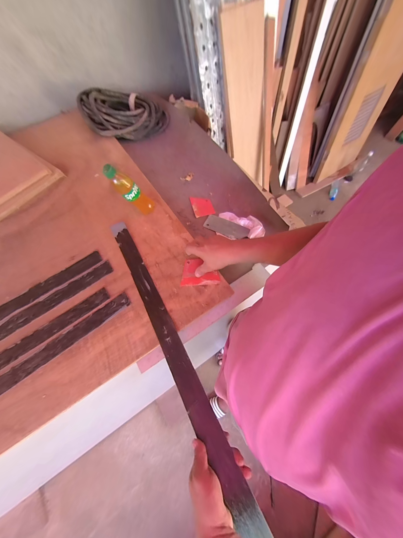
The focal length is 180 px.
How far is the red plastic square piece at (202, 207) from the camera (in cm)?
67.8
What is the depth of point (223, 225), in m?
0.643
